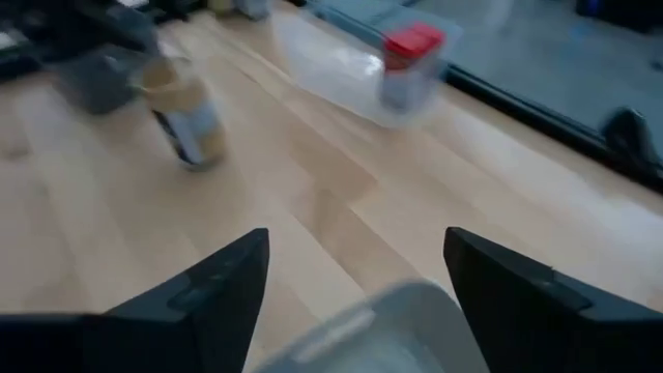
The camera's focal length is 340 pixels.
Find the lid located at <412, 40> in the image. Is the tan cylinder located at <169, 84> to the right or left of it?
Left
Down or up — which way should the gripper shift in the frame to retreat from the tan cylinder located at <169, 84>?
Down
